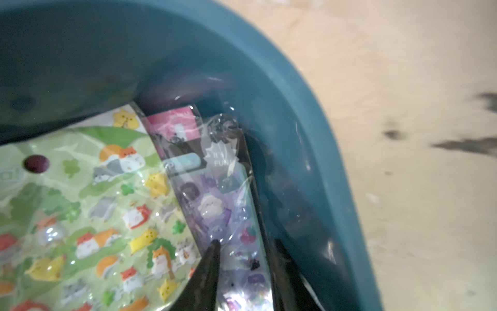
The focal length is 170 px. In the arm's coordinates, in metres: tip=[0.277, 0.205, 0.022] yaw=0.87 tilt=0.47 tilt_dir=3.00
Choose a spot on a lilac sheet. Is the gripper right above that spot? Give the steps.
Lilac sheet: pixel (223, 210)
Going straight down, the gripper lands at: (246, 254)
Error right in the picture ≈ -0.012 m
Error up in the picture ≈ 0.022 m
Picture right, in the arm's axes = (cos(yaw), sin(yaw)) = (cos(0.87), sin(0.87)) = (0.645, 0.764)
Picture up, in the arm's axes = (-sin(yaw), cos(yaw)) = (-0.764, 0.645)
Move = error right × picture right + error up × picture up = -0.012 × (0.645, 0.764) + 0.022 × (-0.764, 0.645) = (-0.025, 0.005) m
New position = tip + move = (0.277, 0.205) + (-0.025, 0.005) = (0.252, 0.210) m
Length of the move = √((-0.025)² + 0.005²) = 0.025 m
Lined up (within 0.02 m)? 0.025 ≥ 0.02, so no
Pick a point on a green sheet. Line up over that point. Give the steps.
Green sheet: pixel (80, 215)
Going straight down, the gripper lands at: (246, 254)
Error right in the picture ≈ -0.078 m
Error up in the picture ≈ 0.023 m
Picture right, in the arm's axes = (cos(yaw), sin(yaw)) = (cos(0.87), sin(0.87)) = (0.645, 0.764)
Picture up, in the arm's axes = (-sin(yaw), cos(yaw)) = (-0.764, 0.645)
Move = error right × picture right + error up × picture up = -0.078 × (0.645, 0.764) + 0.023 × (-0.764, 0.645) = (-0.068, -0.045) m
New position = tip + move = (0.277, 0.205) + (-0.068, -0.045) = (0.209, 0.160) m
Length of the move = √((-0.068)² + (-0.045)²) = 0.082 m
Lined up before moving (within 0.02 m)? 0.082 ≥ 0.02, so no
